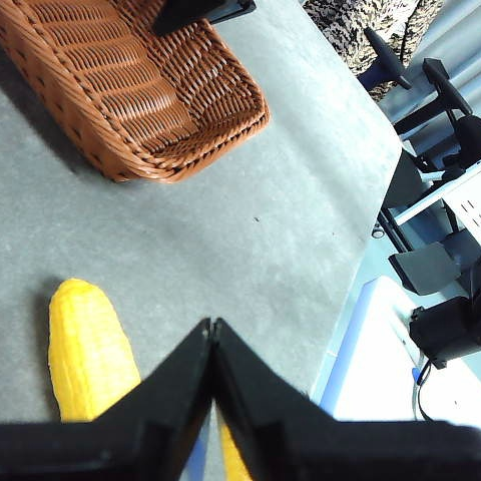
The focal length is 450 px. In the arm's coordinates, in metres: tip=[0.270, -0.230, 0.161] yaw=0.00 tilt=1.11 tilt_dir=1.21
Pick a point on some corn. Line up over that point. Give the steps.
Corn: at (91, 363)
Going straight down, the gripper lands at: (43, 437)
Offset right in the image ~ 0.006 m
Offset up in the image ~ 0.029 m
Image right, in the arm's axes = (cos(yaw), sin(yaw)) = (cos(0.00), sin(0.00)) = (1.000, 0.000)
Image up, in the arm's axes = (-sin(yaw), cos(yaw)) = (0.000, 1.000)
Move = offset right * image right + offset up * image up = 0.006 * (1.000, 0.000) + 0.029 * (0.000, 1.000) = (0.006, 0.029) m
Goal = tip + move = (0.270, -0.230) + (0.006, 0.029) = (0.276, -0.201) m
Length of the move = sqrt(0.006**2 + 0.029**2) = 0.030 m
Lined up already (within 0.02 m)? 0.030 >= 0.02, so no
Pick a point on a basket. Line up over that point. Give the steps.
Basket: at (151, 105)
Going straight down, the gripper lands at: (43, 437)
Offset right in the image ~ 0.027 m
Offset up in the image ~ 0.263 m
Image right, in the arm's axes = (cos(yaw), sin(yaw)) = (cos(0.00), sin(0.00)) = (1.000, 0.000)
Image up, in the arm's axes = (-sin(yaw), cos(yaw)) = (0.000, 1.000)
Move = offset right * image right + offset up * image up = 0.027 * (1.000, 0.000) + 0.263 * (0.000, 1.000) = (0.027, 0.263) m
Goal = tip + move = (0.270, -0.230) + (0.027, 0.263) = (0.297, 0.033) m
Length of the move = sqrt(0.027**2 + 0.263**2) = 0.264 m
Lined up already (within 0.02 m)? 0.264 >= 0.02, so no
